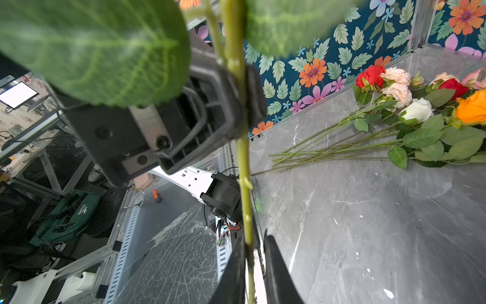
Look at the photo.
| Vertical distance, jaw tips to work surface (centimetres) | 32.6 |
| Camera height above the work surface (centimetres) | 42.1 |
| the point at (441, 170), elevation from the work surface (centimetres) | 0.0 |
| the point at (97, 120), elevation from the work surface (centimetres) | 40.1 |
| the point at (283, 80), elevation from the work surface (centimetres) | 10.1 |
